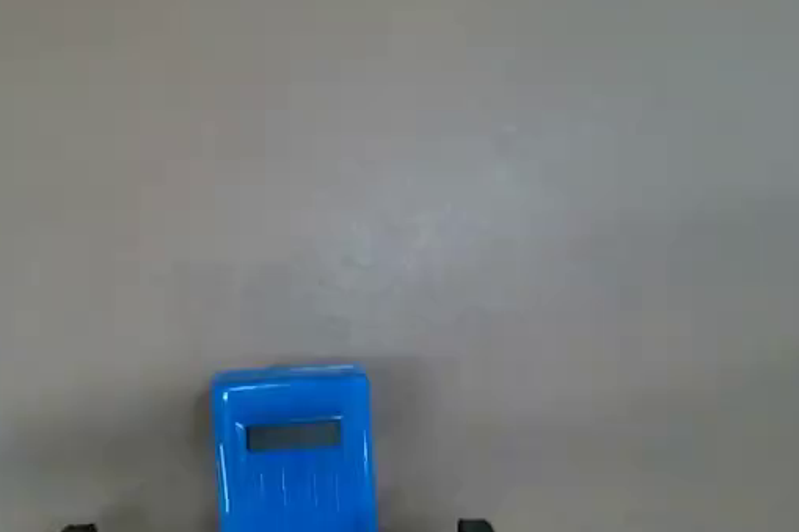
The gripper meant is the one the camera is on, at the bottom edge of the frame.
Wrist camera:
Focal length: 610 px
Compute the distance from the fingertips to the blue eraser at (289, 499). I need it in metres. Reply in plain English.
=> Close to 0.04 m.
